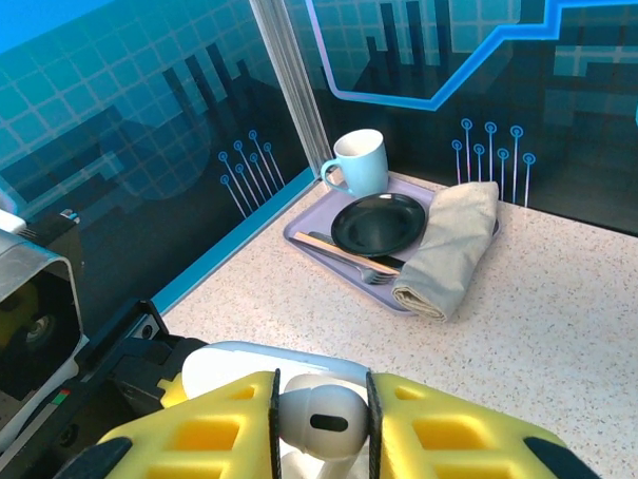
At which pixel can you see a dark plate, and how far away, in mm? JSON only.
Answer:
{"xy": [378, 223], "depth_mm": 672}

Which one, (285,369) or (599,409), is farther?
(599,409)

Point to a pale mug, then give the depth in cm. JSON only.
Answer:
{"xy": [360, 164], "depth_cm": 67.1}

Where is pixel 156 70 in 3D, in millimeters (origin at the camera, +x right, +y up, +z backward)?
(-248, 258, -626)

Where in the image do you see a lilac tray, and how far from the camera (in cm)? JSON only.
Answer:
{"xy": [309, 224], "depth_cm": 73.1}

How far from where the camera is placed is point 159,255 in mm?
724

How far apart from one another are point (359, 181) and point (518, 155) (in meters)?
0.248

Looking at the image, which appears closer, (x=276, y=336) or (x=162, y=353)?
(x=162, y=353)

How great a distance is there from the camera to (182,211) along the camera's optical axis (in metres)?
0.730

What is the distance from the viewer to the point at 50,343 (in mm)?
119

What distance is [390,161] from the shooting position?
77.7cm

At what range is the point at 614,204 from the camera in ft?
1.727

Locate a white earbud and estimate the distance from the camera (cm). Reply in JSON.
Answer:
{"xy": [317, 418], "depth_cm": 8.4}

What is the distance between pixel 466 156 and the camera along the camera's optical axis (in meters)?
0.645

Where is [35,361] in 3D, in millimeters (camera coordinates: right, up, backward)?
(-83, -36, -120)

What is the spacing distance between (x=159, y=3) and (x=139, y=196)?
29.0cm

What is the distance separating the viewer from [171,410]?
0.071 metres

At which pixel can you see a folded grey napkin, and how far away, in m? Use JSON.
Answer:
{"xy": [452, 248], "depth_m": 0.550}

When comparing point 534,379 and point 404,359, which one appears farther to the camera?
point 404,359

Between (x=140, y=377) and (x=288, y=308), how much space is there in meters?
0.479

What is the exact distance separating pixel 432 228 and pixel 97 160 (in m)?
0.509

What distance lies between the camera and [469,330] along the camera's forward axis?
501 mm
